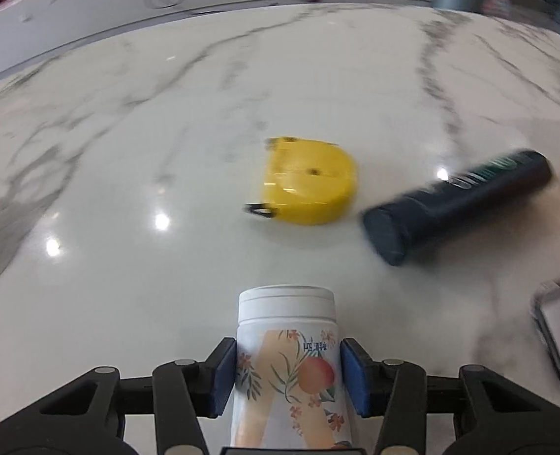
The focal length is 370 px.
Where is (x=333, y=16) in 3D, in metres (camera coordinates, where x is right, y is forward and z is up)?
(0.057, 0.362, 0.238)

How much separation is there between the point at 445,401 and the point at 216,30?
14.99 inches

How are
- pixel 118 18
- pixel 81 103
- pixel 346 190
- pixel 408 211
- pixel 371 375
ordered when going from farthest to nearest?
1. pixel 118 18
2. pixel 81 103
3. pixel 346 190
4. pixel 408 211
5. pixel 371 375

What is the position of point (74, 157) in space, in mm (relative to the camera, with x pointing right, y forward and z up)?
(-153, 240, 55)

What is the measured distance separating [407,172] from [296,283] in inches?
4.12

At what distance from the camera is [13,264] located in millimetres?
190

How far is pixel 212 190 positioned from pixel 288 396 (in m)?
0.134

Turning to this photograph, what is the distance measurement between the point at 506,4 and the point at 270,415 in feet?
6.514

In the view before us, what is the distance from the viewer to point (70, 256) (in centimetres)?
19.2

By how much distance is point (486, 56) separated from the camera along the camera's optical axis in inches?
12.95

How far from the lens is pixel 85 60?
33.2 centimetres

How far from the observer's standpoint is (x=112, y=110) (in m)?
0.270

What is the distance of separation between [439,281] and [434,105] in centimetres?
16.0

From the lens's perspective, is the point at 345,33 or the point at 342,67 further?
the point at 345,33

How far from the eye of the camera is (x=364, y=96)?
26.9 centimetres

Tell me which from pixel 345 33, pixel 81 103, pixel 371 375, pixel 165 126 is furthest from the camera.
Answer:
pixel 345 33

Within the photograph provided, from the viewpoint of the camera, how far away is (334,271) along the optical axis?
183 mm

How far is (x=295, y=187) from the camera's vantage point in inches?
7.46

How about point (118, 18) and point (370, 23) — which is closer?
point (370, 23)

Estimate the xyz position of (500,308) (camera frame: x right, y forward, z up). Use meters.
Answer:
(0.118, 0.168, -0.041)

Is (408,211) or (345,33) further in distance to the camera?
(345,33)

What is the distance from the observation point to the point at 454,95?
27.6 cm

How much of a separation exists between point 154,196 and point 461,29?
0.403 meters
